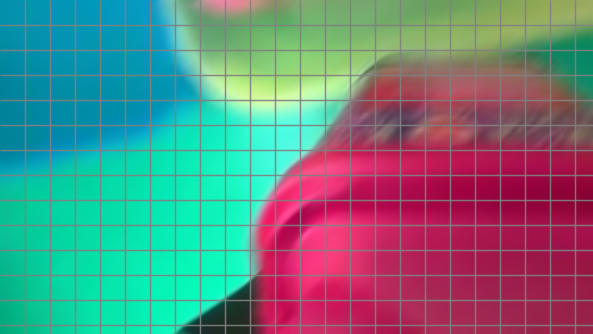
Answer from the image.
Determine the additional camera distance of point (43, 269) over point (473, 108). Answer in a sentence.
Subtracting the depth of point (473, 108) from that of point (43, 269) gives 19.3 centimeters.
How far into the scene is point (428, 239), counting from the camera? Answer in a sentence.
The z-distance from the camera to point (428, 239) is 6.4 centimeters.
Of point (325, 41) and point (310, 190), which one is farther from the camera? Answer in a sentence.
Ranking point (310, 190) and point (325, 41) by depth, the farther comes out as point (325, 41).
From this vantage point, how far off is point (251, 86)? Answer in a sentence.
The range from the camera to point (251, 86) is 16.5 centimeters.
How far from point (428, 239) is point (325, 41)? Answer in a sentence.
The vector from point (325, 41) to point (428, 239) has a length of 10.3 centimeters.
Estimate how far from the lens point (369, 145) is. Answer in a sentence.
Along the camera's viewing axis, point (369, 145) is 6.9 centimeters out.
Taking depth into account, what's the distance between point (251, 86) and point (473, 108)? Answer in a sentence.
Measured point to point, point (251, 86) and point (473, 108) are 8.9 centimeters apart.
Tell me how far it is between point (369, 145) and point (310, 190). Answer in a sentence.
The Euclidean distance from point (369, 145) to point (310, 190) measures 0.9 centimeters.
